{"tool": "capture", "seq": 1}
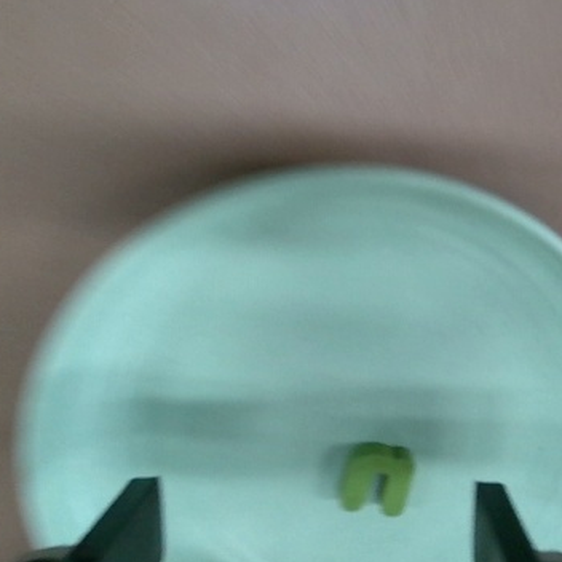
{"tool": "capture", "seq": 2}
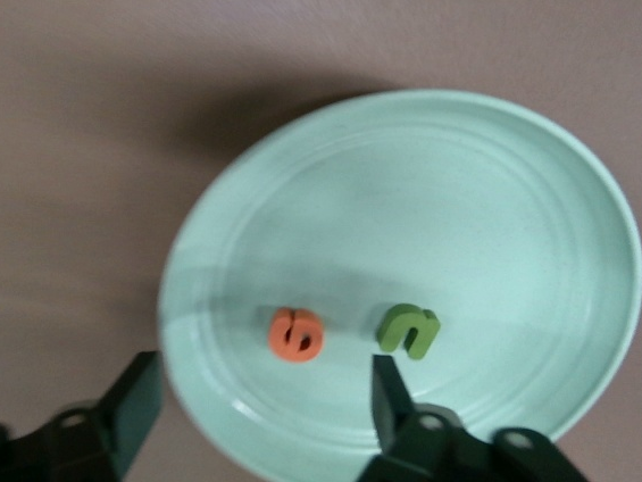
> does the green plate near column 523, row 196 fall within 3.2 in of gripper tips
no
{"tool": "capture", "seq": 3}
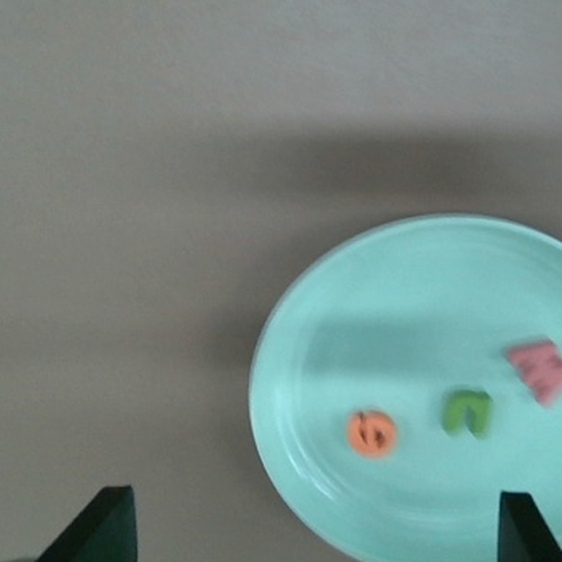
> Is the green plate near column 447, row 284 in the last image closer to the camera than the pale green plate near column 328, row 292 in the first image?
no
